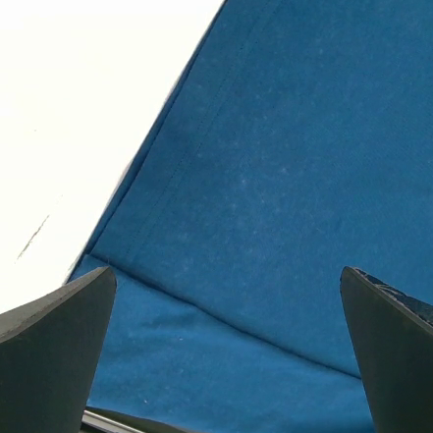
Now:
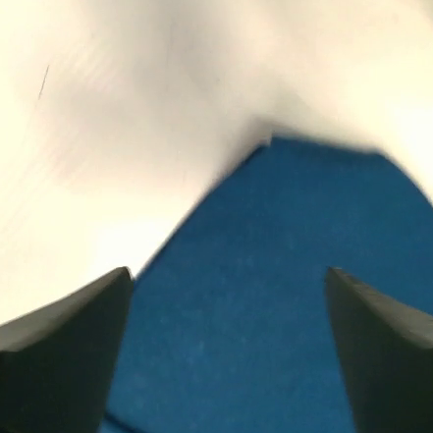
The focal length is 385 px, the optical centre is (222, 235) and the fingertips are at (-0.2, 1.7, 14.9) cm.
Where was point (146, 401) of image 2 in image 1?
[193, 260]
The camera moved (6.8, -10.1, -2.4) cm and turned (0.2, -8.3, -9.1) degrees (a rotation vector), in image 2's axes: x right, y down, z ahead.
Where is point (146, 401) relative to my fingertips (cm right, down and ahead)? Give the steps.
Match in image 1: (193, 260)
Lens distortion: small
Without the rotation = (193, 260) rotated by (-0.2, 8.3, 9.1) degrees = (245, 261)
Shift in y = 261 - 401 = -140 px
Pixels from centre = 261 - 235 = 26 px
Depth = (focal length × move down - pixels from centre × move ahead) / shift = (385 × (-10.1) - 26 × (-2.4)) / (-140) = (-3888.5 - (-62.4)) / (-140) = -3826.1 / (-140) = 27.3 cm
Right of the camera = (x - centre x) × depth / focal length = (146 - 222) × 27.3 / 385 = -5.4 cm
Down from the camera = (y - centre y) × depth / focal length = (401 - 235) × 27.3 / 385 = 11.8 cm
From the fingertips = (right, down, depth) - fingertips = (-5.4, 11.8, 27.3) - (-0.2, 1.7, 14.9) = (-5.2, 10.1, 12.4) cm
If I closed now, would that point be between the fingertips? no
